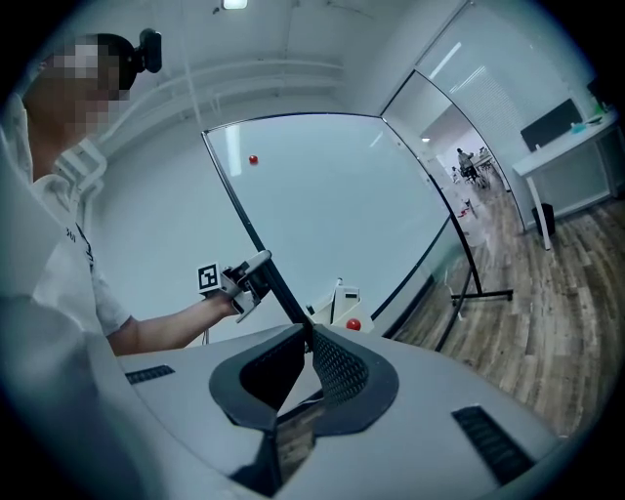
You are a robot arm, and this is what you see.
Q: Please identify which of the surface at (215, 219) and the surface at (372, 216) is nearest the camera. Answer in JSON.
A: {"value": "surface at (372, 216)"}
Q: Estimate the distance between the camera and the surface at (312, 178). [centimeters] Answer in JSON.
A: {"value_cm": 53.9}
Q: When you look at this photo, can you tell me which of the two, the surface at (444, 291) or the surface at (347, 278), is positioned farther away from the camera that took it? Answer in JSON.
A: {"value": "surface at (444, 291)"}
